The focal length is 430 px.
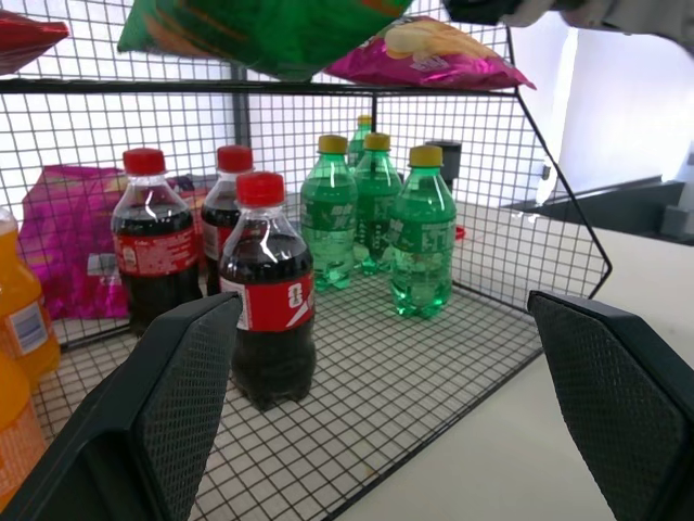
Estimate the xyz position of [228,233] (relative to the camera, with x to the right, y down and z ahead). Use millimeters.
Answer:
(-95, -25, 345)

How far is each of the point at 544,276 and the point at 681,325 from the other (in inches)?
5.52

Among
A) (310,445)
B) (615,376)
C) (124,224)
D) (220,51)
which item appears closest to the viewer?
(615,376)

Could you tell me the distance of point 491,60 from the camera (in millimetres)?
333

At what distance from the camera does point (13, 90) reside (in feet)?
0.504

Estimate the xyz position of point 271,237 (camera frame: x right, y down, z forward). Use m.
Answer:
(-0.045, -0.017, 0.259)

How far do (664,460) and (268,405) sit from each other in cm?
25.8

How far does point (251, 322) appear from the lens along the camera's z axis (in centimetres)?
26.1

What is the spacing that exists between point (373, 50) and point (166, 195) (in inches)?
7.63

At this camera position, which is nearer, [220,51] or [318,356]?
[220,51]

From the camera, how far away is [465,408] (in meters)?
0.295

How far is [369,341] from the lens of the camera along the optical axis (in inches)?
14.69

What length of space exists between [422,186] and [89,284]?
31.8 centimetres

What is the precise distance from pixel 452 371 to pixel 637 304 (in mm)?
256

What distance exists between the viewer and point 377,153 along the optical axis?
0.468 m

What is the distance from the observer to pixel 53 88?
0.162 meters

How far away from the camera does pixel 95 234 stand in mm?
409

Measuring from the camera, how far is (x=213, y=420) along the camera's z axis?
0.084 metres

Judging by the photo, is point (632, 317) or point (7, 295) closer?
point (632, 317)

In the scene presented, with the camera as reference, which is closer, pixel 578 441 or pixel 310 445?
pixel 578 441

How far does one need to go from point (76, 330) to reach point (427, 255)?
1.047 ft

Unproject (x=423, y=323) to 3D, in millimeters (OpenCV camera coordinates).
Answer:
(73, 55, 401)

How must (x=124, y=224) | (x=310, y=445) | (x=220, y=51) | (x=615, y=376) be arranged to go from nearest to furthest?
(x=615, y=376), (x=220, y=51), (x=310, y=445), (x=124, y=224)
